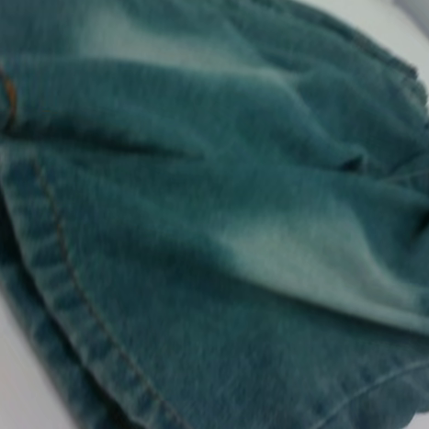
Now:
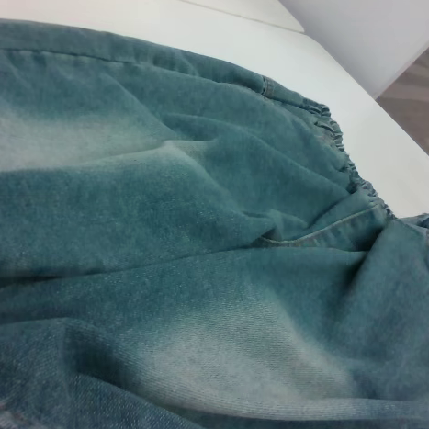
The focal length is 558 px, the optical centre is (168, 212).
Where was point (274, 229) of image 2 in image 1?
[359, 159]
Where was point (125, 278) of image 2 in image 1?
[223, 171]
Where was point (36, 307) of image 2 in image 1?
[149, 176]
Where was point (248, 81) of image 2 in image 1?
[341, 29]
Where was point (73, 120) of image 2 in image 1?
[178, 38]
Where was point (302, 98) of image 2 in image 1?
[393, 55]
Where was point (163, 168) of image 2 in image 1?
[261, 86]
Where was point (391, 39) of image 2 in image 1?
out of view
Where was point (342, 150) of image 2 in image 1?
[427, 110]
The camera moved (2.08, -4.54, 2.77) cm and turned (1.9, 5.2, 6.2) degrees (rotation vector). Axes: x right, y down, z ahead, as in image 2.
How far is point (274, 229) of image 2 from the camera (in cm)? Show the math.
Same point in image 1: (359, 159)
Lens distortion: small
With the camera's turn undone = (359, 159) rotated by (-1.9, -5.2, -6.2) degrees = (298, 162)
Disparity in y = 162 - 229 = -67 px
Pixels from centre = 162 - 212 = -50 px
Depth = (focal length × move down - pixels from centre × move ahead) / disparity = (558 × (-4.54) - (-50) × 2.77) / (-67) = (-2533.32 - (-138.5)) / (-67) = -2394.82 / (-67) = 35.7 cm
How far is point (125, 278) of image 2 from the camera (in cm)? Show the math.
Same point in image 1: (223, 171)
Lens distortion: small
With the camera's turn undone = (223, 171) rotated by (-1.9, -5.2, -6.2) degrees = (169, 187)
Disparity in y = 187 - 278 = -91 px
Pixels from centre = 187 - 212 = -25 px
Depth = (focal length × move down - pixels from centre × move ahead) / disparity = (558 × (-4.54) - (-25) × 2.77) / (-91) = (-2533.32 - (-69.25)) / (-91) = -2464.07 / (-91) = 27.1 cm
